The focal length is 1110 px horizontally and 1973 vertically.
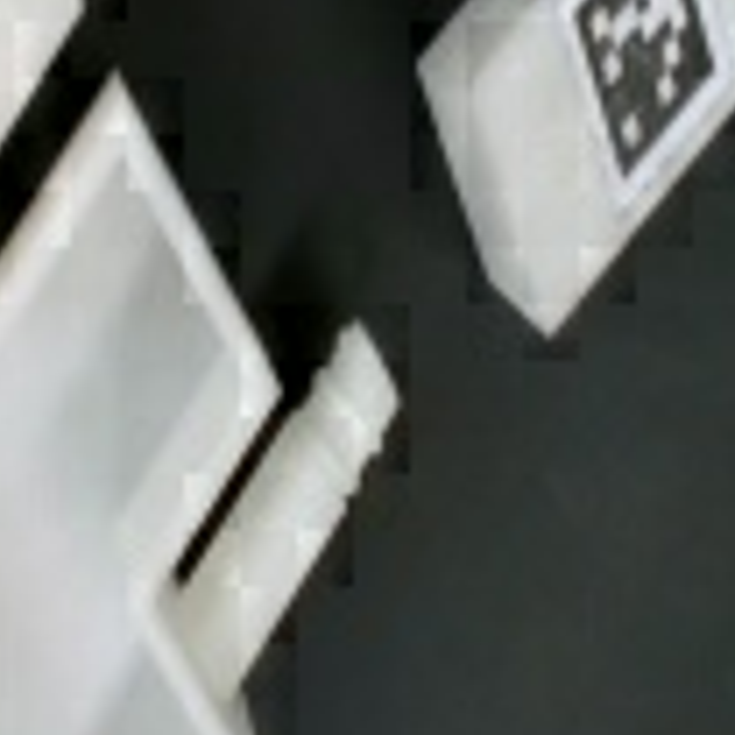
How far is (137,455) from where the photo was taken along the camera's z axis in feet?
0.703

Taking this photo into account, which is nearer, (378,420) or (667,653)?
(378,420)

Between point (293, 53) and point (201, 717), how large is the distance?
74 millimetres

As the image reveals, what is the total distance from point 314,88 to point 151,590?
0.213ft

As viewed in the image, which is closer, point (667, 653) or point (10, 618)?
point (10, 618)

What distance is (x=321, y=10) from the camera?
0.217 metres

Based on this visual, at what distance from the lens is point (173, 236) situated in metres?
0.185

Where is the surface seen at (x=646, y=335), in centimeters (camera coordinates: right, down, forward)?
(6.0, -0.4, 24.5)

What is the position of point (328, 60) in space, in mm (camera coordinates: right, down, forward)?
(-8, -34, 218)

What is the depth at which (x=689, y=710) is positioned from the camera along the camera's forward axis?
10.22 inches

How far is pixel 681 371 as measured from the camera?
0.814 feet

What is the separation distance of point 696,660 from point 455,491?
6.4 centimetres

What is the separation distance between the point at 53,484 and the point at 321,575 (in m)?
0.056

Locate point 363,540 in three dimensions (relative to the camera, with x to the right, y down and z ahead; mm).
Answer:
(-1, 20, 233)

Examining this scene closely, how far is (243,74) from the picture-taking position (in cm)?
21.4

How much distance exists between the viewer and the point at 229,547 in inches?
8.18

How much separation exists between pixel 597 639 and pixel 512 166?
80mm

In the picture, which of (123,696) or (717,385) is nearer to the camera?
(123,696)

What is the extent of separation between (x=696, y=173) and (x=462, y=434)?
0.194 feet

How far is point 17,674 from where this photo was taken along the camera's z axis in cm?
21.3

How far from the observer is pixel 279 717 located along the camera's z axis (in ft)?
0.764
